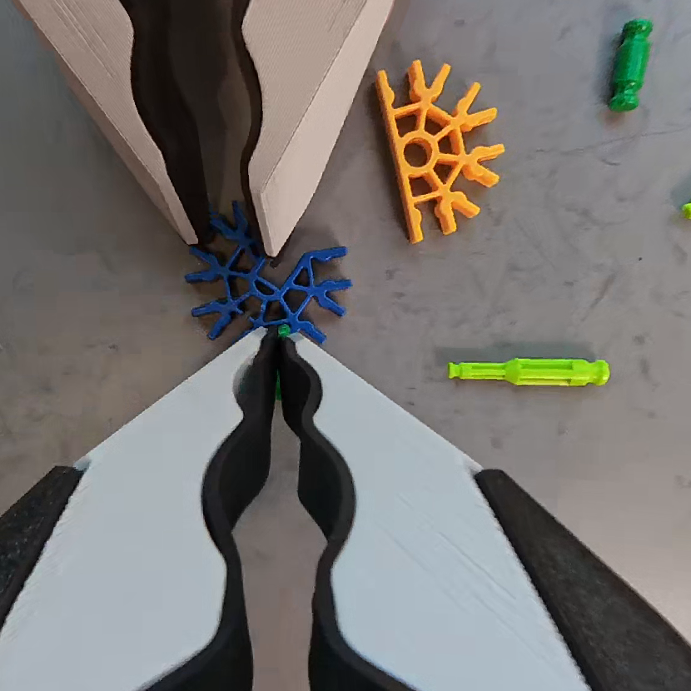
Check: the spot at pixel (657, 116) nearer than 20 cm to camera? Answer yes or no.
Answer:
Yes
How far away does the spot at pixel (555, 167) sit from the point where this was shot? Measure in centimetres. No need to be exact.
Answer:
The camera is 17 cm from the spot at pixel (555, 167).
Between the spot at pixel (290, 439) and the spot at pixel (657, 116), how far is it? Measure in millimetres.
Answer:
Just about 113 mm.
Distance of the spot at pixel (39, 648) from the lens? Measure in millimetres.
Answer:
Roughly 65 mm.
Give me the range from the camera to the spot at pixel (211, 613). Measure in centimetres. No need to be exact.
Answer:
Roughly 7 cm from the viewpoint.
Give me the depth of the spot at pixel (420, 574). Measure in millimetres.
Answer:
Its depth is about 79 mm.
